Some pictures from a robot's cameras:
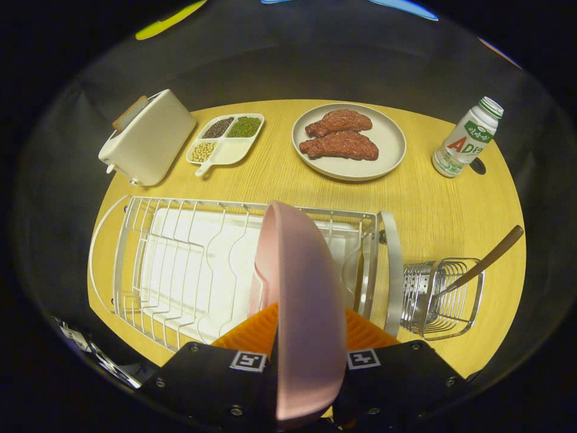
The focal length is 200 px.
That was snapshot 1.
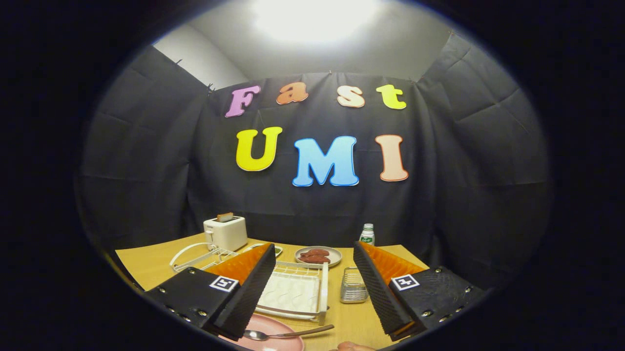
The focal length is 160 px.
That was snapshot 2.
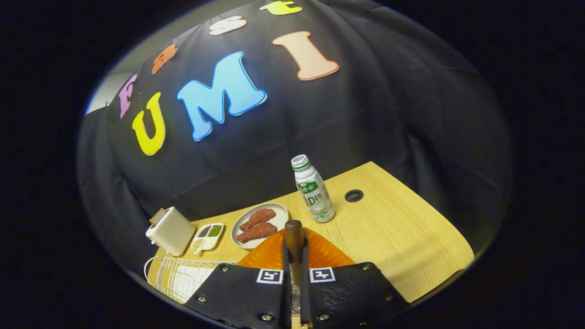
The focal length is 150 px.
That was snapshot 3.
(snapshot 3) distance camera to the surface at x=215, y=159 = 517 mm.
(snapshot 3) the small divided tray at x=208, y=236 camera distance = 432 mm.
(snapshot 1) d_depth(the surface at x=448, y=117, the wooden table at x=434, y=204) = 63 mm.
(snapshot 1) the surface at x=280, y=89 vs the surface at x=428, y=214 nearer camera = The surface at x=428, y=214.
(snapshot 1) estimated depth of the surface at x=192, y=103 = 430 mm.
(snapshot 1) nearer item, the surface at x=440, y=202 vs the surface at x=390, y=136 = The surface at x=440, y=202.
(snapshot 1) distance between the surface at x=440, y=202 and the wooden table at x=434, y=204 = 16 mm.
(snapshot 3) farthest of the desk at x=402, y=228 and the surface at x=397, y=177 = The surface at x=397, y=177.
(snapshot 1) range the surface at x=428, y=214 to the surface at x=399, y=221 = 55 mm.
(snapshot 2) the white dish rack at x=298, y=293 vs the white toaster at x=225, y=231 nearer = The white dish rack.
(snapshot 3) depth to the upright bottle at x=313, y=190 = 314 mm.
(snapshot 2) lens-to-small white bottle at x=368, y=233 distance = 544 mm.
